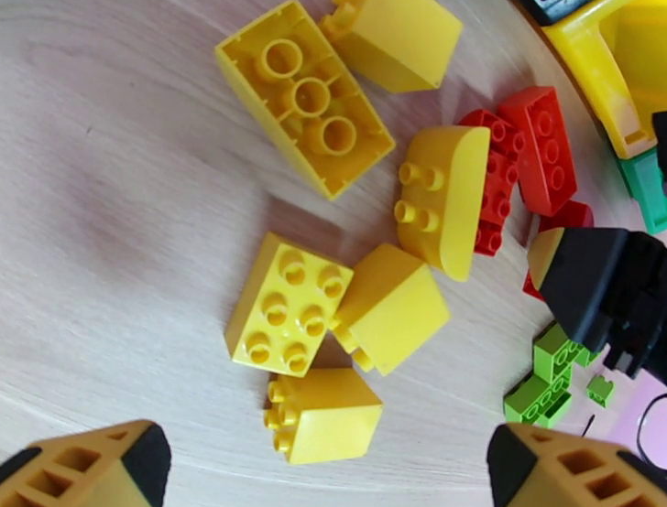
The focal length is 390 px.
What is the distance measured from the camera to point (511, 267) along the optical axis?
0.212 meters

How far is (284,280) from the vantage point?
0.432ft

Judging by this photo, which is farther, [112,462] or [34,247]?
[34,247]

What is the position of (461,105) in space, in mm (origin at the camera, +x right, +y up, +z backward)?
(61, 71, -166)

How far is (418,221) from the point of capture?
149 millimetres

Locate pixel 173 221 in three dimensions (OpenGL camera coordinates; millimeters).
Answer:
(-58, 12, -131)

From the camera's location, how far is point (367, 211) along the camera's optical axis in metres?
0.162

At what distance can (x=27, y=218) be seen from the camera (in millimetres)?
105

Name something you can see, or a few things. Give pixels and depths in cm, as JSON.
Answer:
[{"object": "yellow bricks", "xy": [290, 313], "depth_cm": 13.6}]

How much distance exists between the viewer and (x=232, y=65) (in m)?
0.101

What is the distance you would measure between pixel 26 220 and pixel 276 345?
108 millimetres

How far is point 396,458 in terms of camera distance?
22.1cm

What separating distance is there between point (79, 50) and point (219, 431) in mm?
174

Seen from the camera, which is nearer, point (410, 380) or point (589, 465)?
point (589, 465)

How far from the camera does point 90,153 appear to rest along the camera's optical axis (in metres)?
0.111

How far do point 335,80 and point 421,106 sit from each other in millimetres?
54

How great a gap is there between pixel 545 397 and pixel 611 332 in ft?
0.421

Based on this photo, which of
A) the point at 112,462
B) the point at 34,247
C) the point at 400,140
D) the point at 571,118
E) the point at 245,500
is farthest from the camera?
the point at 571,118
